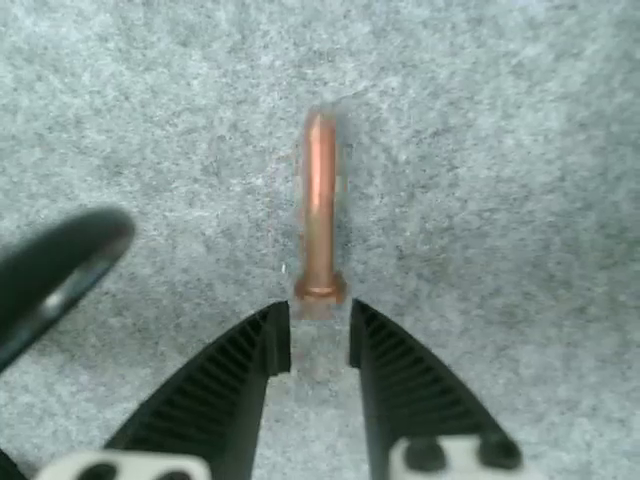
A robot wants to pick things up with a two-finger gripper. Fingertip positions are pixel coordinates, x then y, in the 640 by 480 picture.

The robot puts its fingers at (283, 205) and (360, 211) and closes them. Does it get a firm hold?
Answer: Yes

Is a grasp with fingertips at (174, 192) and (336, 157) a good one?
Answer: No

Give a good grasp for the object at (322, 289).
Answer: [[274, 214], [368, 210]]

